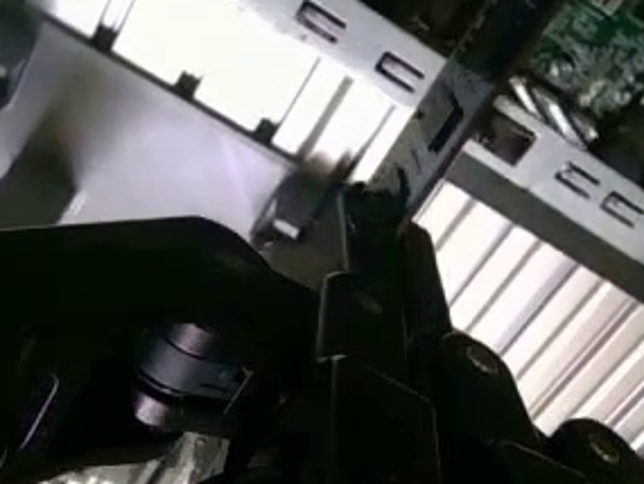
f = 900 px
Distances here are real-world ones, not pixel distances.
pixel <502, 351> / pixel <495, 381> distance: 343 mm
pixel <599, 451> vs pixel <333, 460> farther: pixel <599, 451>
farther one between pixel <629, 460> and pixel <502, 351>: pixel <502, 351>
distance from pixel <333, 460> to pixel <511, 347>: 385 mm
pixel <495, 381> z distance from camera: 120 mm
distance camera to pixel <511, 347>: 452 mm
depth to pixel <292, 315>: 112 mm
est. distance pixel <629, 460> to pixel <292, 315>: 47 mm
